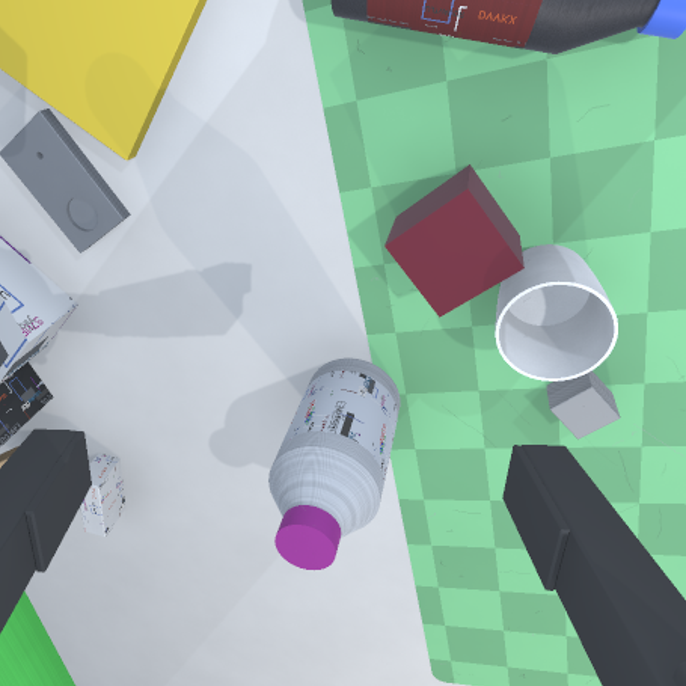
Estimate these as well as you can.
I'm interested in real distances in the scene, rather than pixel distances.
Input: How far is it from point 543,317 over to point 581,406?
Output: 5.2 cm
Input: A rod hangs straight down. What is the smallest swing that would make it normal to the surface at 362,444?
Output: 90 degrees
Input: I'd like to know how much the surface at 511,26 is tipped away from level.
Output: 46 degrees
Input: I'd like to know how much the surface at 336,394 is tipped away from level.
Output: 90 degrees
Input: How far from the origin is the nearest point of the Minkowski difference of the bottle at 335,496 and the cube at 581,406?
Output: 8.6 cm
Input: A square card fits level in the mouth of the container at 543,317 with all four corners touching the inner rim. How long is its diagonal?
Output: 4.8 cm
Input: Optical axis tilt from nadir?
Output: 31 degrees
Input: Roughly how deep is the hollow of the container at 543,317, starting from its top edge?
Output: 4.9 cm
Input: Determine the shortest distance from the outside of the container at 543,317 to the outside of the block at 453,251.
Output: 0.5 cm
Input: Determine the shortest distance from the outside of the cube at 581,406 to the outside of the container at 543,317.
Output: 3.0 cm
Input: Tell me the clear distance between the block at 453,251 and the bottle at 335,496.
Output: 7.0 cm
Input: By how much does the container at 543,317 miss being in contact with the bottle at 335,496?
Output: 7.9 cm
